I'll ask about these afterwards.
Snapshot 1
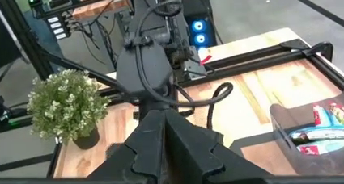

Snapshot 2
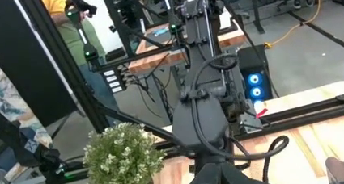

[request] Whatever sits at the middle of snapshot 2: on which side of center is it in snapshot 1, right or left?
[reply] Left.
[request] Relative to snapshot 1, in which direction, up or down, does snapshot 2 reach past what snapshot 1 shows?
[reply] Up.
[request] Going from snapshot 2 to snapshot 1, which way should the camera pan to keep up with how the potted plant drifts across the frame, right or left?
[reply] Left.
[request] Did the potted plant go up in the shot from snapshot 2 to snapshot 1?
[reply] Yes.
